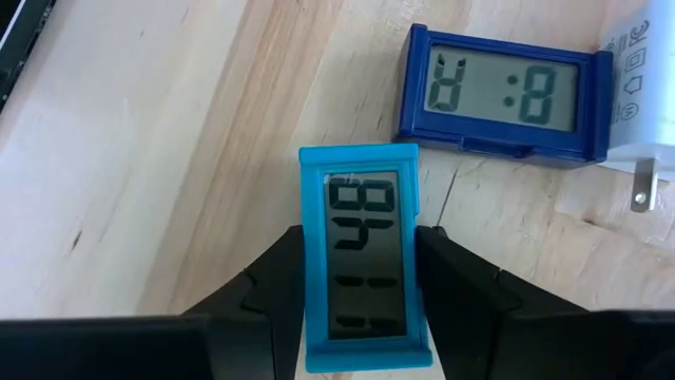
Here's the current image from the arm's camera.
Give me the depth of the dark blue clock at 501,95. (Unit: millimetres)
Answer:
Approx. 106 mm.
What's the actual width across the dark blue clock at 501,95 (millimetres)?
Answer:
Approx. 35 mm.
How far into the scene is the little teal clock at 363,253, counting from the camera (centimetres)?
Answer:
Approx. 9.5 cm.
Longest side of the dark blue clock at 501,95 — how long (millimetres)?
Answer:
Approx. 63 mm.
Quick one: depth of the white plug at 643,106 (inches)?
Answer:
Approx. 3.6 in.
